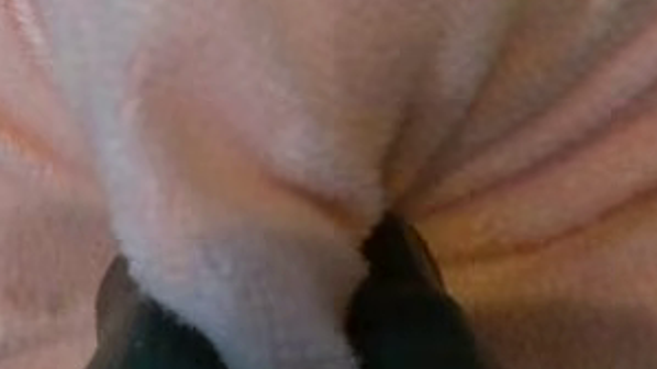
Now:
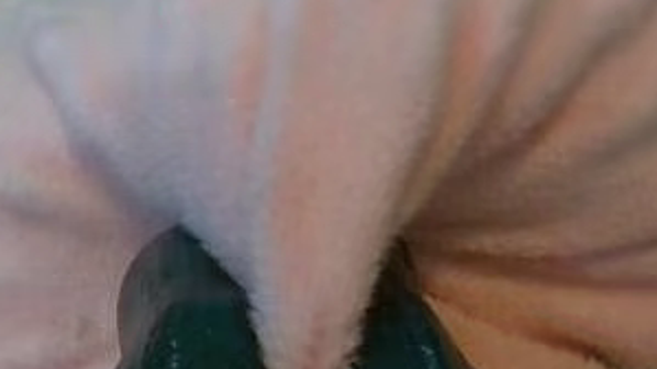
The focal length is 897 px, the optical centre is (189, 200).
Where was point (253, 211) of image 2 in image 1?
moved
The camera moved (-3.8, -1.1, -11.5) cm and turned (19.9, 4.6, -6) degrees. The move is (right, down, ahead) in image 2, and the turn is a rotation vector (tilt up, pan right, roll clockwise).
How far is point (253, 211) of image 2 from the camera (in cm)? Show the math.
Match in image 1: it moved, so can't triangulate
Estimated depth: about 7.5 cm
